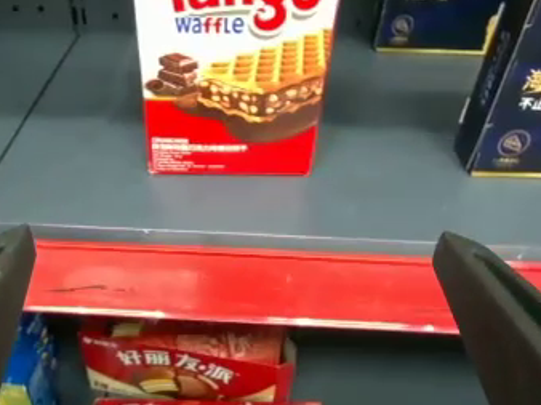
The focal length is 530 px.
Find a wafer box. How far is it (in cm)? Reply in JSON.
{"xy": [232, 28], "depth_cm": 26.2}
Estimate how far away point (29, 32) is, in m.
0.497
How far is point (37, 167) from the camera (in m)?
0.334
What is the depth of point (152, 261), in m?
0.281
